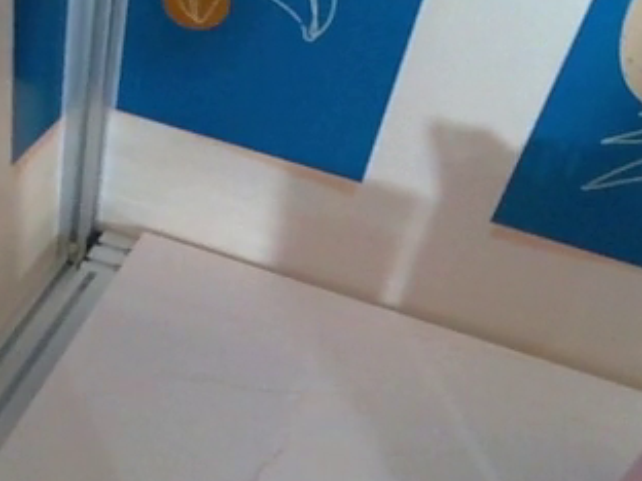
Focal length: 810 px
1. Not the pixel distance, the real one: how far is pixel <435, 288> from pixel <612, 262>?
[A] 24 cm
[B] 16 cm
B
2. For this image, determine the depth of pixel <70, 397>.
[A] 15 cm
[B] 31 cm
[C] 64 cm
C
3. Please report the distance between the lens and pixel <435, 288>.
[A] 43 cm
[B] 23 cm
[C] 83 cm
C
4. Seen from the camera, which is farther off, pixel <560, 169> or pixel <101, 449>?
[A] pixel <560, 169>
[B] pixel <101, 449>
A
